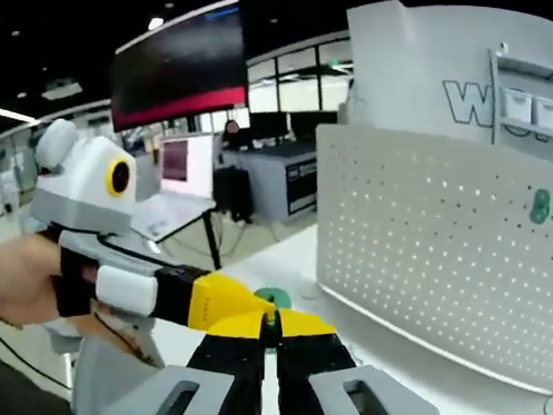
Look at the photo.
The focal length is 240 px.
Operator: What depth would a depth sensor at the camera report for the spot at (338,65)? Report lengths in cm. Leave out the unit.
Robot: 325.1
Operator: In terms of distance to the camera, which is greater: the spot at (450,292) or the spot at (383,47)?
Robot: spot at (383,47)
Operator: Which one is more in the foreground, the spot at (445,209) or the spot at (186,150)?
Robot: spot at (445,209)
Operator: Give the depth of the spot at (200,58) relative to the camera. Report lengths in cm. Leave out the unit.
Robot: 54.7
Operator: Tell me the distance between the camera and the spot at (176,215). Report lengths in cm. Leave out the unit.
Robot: 72.5
